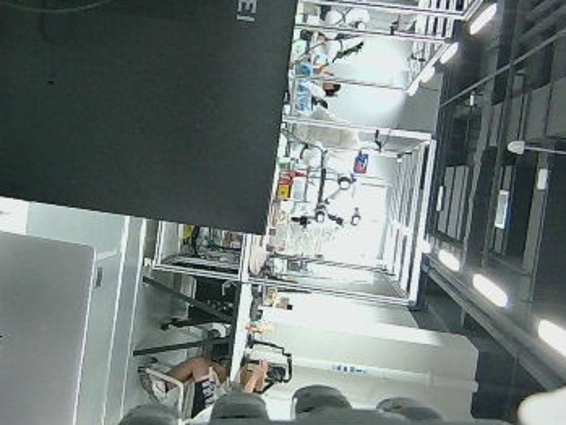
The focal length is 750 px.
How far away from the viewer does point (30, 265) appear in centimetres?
84.5

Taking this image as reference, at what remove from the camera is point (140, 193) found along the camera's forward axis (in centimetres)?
80.2

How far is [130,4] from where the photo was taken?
2.549 feet

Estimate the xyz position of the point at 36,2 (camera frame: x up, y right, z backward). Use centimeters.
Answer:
(22.3, -26.1, -79.2)

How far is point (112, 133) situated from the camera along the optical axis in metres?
0.791

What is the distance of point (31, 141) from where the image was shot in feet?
2.635

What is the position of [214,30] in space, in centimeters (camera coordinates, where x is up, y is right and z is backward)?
(18.7, -7.0, -77.0)

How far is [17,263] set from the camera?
846mm

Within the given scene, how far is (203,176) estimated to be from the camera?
0.790 m

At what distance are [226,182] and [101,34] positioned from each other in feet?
0.667

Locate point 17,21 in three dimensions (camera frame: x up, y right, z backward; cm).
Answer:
(20.5, -28.5, -80.1)

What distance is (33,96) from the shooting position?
800mm

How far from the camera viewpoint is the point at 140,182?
0.799 m
